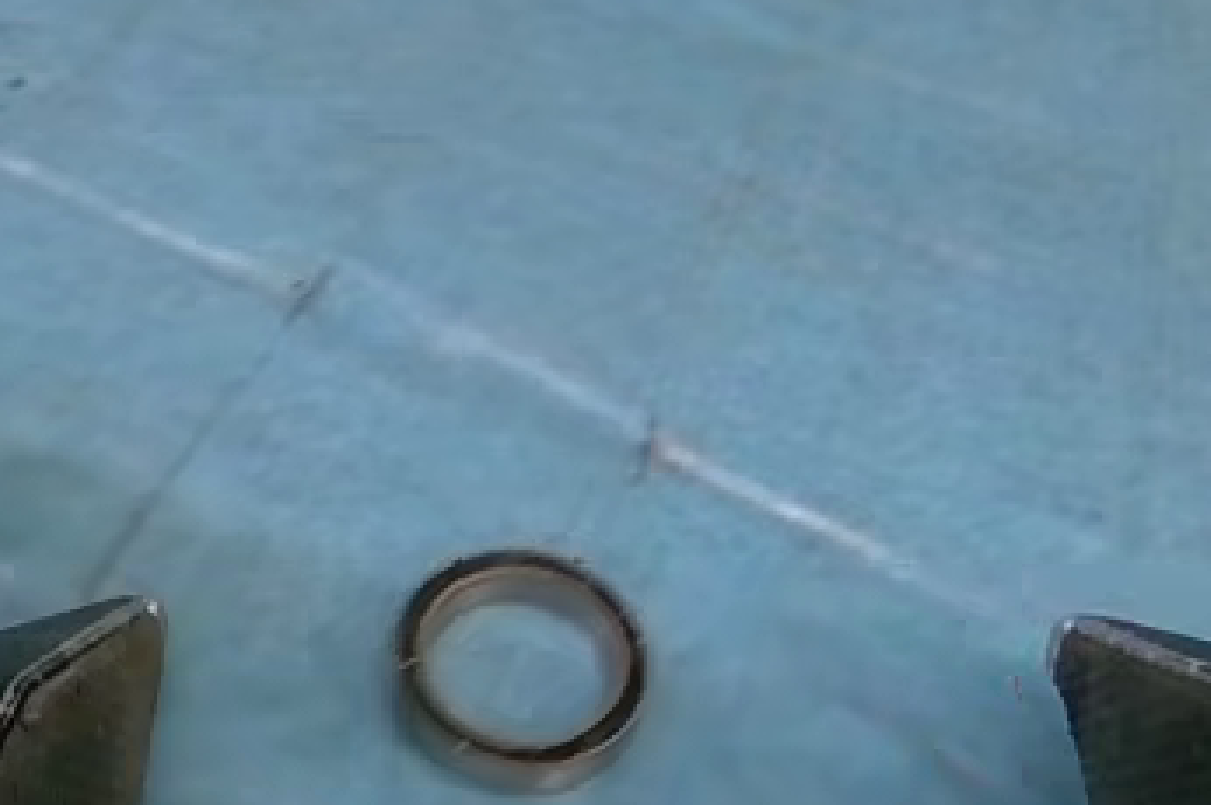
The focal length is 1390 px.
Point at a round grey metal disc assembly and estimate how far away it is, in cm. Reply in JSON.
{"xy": [558, 586], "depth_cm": 11.2}
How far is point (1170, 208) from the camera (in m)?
0.15
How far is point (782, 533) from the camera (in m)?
0.12
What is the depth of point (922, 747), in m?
0.11
